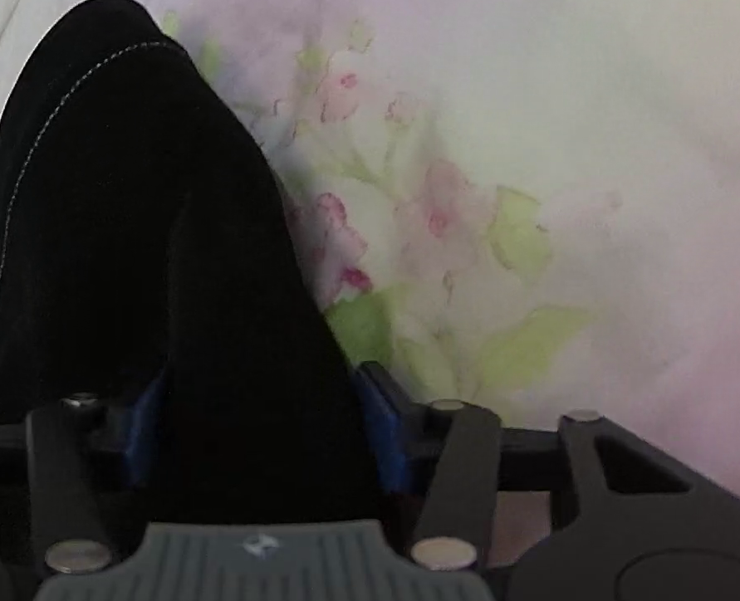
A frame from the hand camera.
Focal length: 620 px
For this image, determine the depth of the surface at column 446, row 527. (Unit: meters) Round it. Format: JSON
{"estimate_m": 0.07}
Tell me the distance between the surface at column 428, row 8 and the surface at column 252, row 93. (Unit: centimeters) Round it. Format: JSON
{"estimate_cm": 7}
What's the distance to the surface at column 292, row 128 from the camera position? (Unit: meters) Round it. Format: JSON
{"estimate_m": 0.19}
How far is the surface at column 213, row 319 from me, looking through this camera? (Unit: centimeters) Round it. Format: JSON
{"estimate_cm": 13}
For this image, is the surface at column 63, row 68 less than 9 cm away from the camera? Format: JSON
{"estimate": false}
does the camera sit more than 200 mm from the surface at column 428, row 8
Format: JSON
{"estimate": false}
